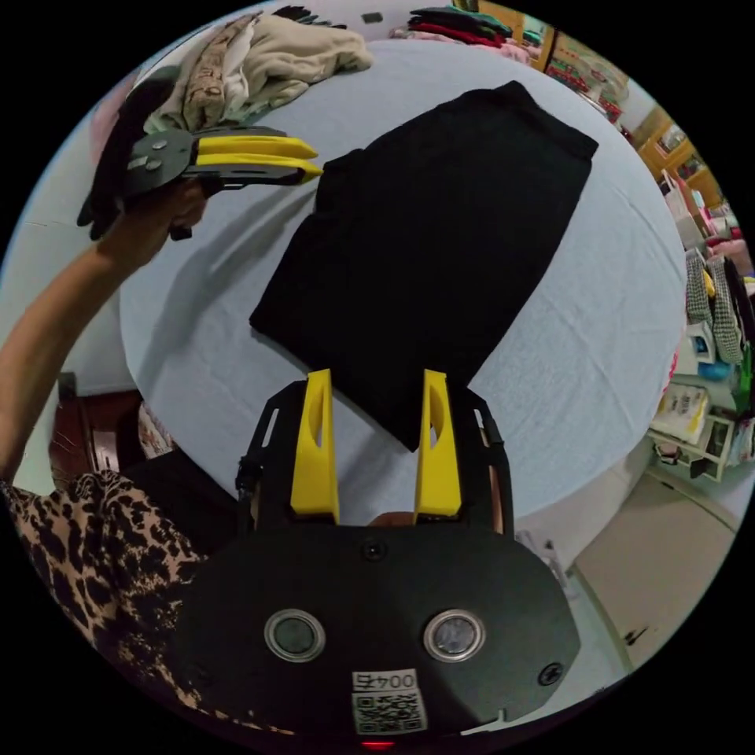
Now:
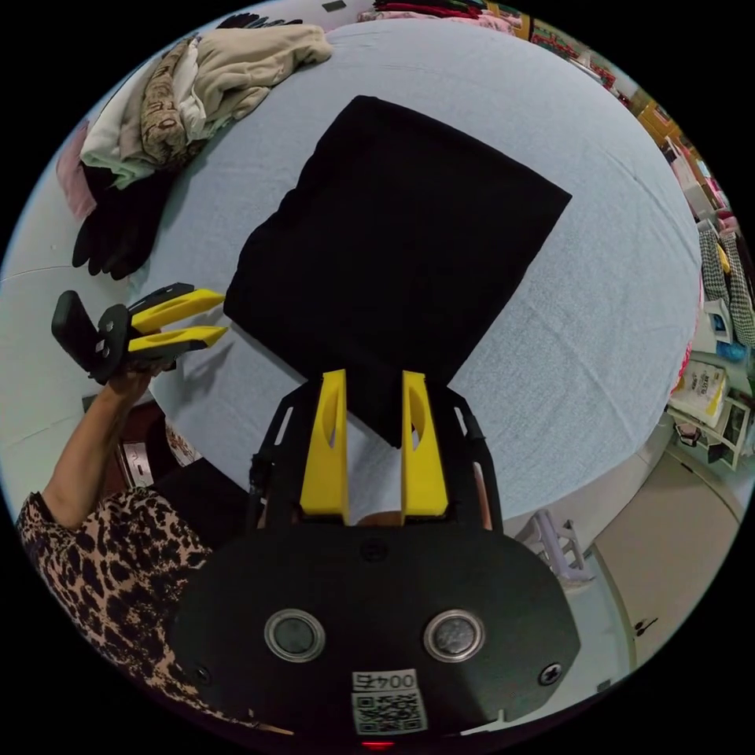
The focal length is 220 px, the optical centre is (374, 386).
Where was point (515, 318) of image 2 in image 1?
[536, 308]
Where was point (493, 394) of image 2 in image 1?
[517, 378]
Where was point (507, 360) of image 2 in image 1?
[530, 346]
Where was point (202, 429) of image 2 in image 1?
[184, 414]
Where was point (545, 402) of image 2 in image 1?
[562, 389]
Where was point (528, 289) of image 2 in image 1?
[546, 285]
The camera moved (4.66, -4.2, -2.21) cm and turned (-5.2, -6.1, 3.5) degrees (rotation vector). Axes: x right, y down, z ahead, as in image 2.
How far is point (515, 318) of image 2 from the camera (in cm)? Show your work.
Match in image 1: (536, 308)
Lens distortion: too large to triangulate
Depth by eye ≈ 17.9 cm
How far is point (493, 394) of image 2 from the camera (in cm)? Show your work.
Match in image 1: (517, 378)
Lens distortion: too large to triangulate
Depth by eye ≈ 20.0 cm
